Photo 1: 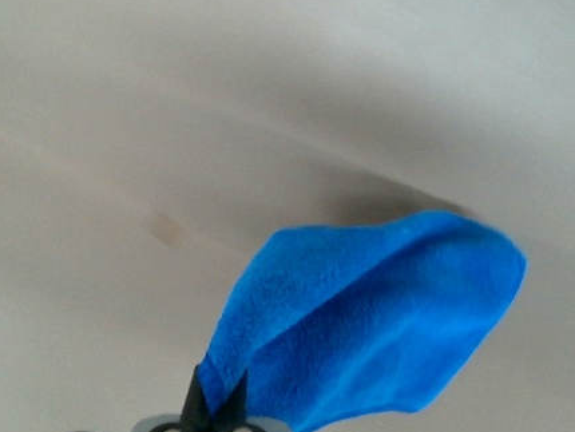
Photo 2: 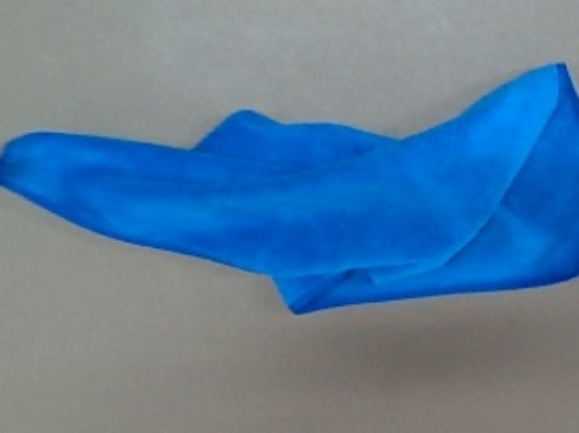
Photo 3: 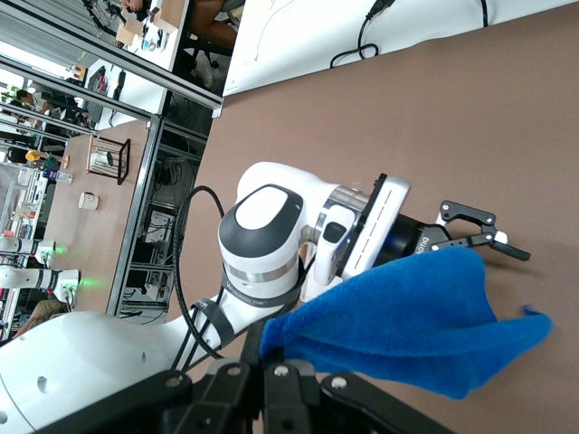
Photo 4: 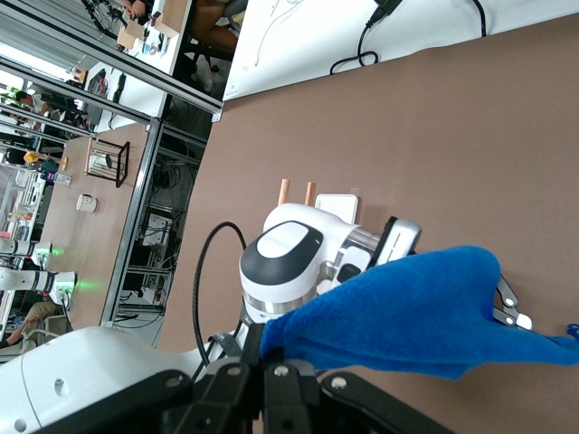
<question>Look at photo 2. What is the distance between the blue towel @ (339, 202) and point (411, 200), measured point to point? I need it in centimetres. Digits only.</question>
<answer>3.9</answer>
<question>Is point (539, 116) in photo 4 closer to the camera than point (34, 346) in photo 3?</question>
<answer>no</answer>
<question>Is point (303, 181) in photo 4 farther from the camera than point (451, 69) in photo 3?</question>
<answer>yes</answer>
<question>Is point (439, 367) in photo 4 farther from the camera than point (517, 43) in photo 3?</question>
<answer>no</answer>
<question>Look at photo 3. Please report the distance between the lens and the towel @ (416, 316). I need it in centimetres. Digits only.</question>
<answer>18.6</answer>
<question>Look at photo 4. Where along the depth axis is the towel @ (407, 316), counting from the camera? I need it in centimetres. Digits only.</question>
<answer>19.2</answer>
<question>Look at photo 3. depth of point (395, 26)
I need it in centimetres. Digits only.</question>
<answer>69.8</answer>
